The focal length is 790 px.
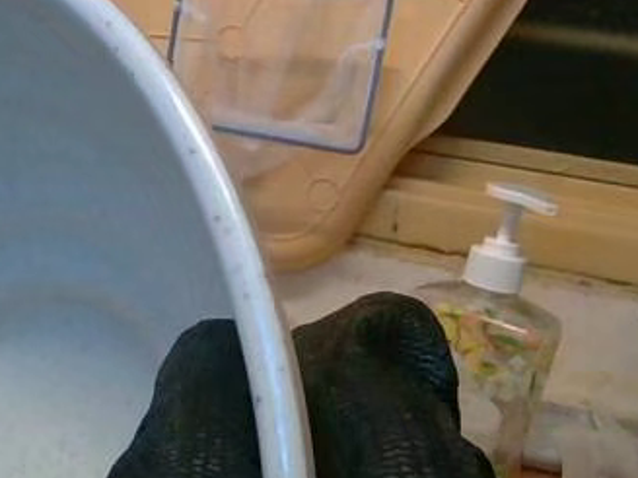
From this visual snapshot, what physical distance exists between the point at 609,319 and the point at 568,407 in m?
0.06

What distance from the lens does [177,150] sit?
0.07m

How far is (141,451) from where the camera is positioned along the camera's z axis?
0.207ft

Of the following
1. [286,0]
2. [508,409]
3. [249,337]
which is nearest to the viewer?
[249,337]

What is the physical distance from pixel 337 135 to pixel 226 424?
421 mm

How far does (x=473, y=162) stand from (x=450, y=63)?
0.09 meters

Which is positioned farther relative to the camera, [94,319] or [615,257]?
[615,257]

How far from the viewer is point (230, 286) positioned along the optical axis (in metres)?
0.07

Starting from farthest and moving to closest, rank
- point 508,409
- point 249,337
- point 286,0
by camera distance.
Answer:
point 286,0 → point 508,409 → point 249,337

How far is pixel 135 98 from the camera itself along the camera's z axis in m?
0.07

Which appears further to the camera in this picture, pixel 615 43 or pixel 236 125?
pixel 615 43

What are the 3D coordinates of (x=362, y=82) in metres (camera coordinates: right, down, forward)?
(0.024, -0.093, 0.478)

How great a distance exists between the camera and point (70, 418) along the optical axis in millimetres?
132

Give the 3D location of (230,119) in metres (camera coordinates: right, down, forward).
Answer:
(-0.055, -0.072, 0.476)

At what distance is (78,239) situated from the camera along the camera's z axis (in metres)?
0.13

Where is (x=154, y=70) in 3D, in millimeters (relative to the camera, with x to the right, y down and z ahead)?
(-16, -16, 73)

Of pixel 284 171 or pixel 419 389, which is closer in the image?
pixel 419 389

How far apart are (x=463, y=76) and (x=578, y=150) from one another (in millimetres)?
119

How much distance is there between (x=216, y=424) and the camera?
6.4cm

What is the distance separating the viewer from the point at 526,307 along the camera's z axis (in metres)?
0.42

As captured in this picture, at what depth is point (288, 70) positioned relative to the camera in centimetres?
47.9

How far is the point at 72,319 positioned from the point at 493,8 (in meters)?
0.44

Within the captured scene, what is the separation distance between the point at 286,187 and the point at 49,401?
38.6 cm
